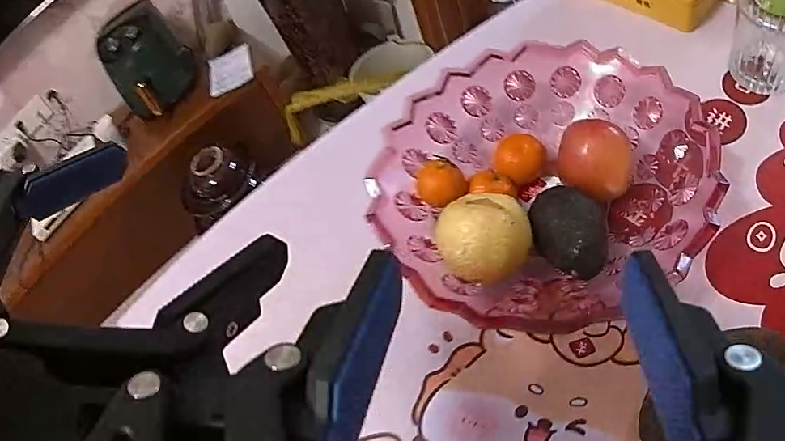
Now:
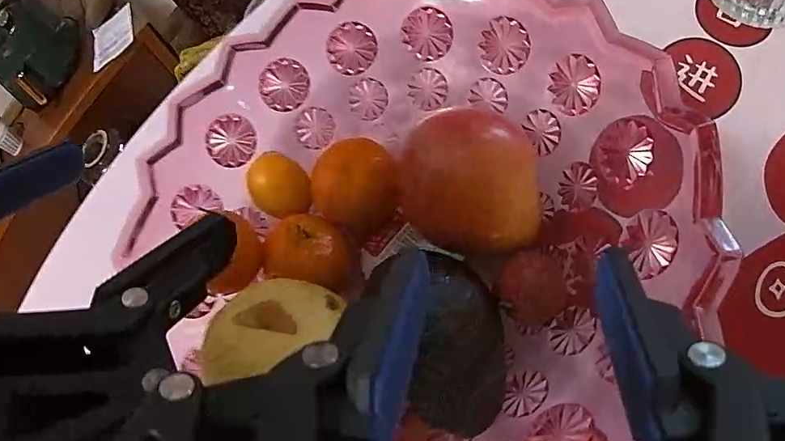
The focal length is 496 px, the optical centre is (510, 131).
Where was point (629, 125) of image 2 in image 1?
[676, 133]
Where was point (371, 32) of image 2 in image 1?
[532, 78]
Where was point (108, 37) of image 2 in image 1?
[225, 69]
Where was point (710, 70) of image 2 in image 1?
[727, 117]
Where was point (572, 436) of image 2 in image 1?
hidden
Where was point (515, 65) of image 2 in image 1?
[615, 102]
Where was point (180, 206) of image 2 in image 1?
[408, 159]
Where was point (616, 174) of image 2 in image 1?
[668, 159]
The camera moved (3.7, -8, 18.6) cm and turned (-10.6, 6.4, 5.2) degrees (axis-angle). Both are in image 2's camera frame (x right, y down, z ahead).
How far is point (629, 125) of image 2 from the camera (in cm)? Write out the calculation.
In image 1: (676, 133)
Lens distortion: small
Without the rotation = (676, 133) rotated by (10.6, -6.4, -5.2) degrees = (614, 29)
Shift in y = 29 - 125 = -96 px
Pixels from centre = 29 - 131 = -102 px
Depth = (focal length * move down - pixels from centre * move ahead) / shift = (496 * (-8) - (-102) * 18.6) / (-96) = (-3968 - (-1897.2)) / (-96) = -2070.8 / (-96) = 21.6 cm
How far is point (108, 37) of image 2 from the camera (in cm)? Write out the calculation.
In image 1: (225, 69)
Lens distortion: too large to triangulate
Estimated depth ~ 93.5 cm
